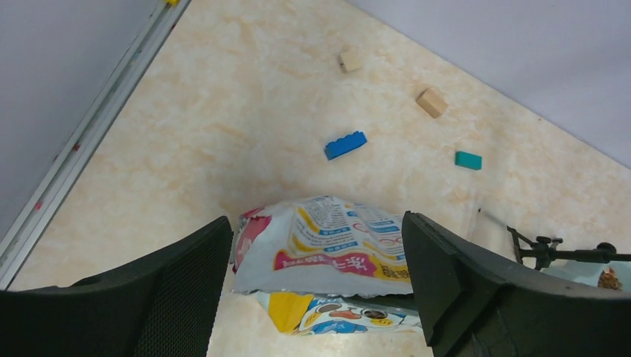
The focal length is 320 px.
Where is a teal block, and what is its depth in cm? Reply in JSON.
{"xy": [467, 160], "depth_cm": 59.2}
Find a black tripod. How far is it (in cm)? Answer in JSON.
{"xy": [544, 252], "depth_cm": 53.0}
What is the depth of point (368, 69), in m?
0.584
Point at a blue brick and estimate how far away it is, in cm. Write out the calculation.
Pixel: (340, 146)
Endpoints: (325, 153), (364, 136)
Span in pixels = sqrt((364 - 325)**2 + (153 - 136)**2) = 43 px
Real span ~ 7.0 cm
Distance from the camera = focal length * real span / span in pixels = 320 * 7.0 / 43 = 52.1 cm
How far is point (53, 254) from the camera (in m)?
0.413
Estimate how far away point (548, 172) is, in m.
0.656
